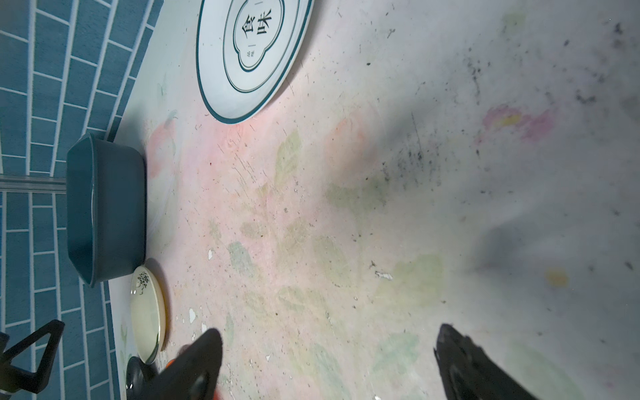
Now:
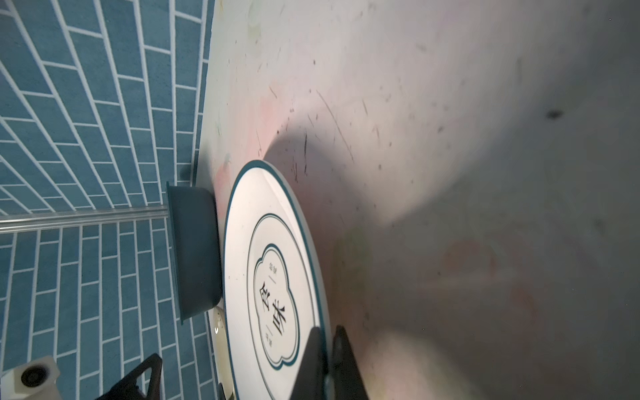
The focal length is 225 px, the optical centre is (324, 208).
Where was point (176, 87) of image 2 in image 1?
[108, 42]
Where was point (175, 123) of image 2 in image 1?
[97, 80]
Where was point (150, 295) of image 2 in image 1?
[23, 283]
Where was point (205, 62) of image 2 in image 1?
[149, 27]
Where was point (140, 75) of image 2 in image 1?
[66, 18]
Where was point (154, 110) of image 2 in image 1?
[73, 59]
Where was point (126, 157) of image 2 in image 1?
[15, 106]
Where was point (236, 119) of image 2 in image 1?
[190, 79]
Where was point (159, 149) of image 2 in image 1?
[67, 105]
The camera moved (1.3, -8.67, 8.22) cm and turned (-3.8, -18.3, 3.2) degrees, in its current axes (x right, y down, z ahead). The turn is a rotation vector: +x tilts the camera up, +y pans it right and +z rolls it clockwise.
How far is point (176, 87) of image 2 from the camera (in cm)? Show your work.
In image 1: (108, 42)
Lens distortion: small, but non-square pixels can throw off triangulation
Depth by eye ≈ 43.3 cm
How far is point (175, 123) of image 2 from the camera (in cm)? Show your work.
In image 1: (97, 80)
Lens distortion: small, but non-square pixels can throw off triangulation
Depth by eye ≈ 50.6 cm
